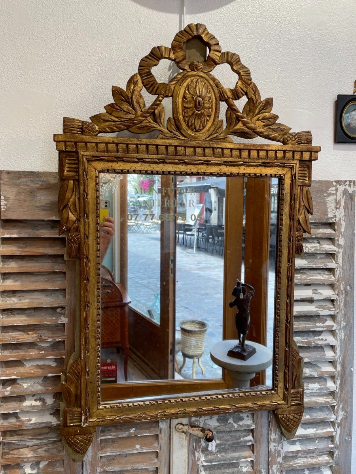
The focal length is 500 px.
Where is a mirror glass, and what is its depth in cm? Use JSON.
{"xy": [182, 273], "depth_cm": 110.6}
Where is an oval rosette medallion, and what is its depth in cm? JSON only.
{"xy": [196, 106], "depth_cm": 106.2}
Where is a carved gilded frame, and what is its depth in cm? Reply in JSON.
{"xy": [177, 157], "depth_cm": 105.8}
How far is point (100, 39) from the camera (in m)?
1.11
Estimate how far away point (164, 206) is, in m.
1.09
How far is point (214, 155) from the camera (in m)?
1.07
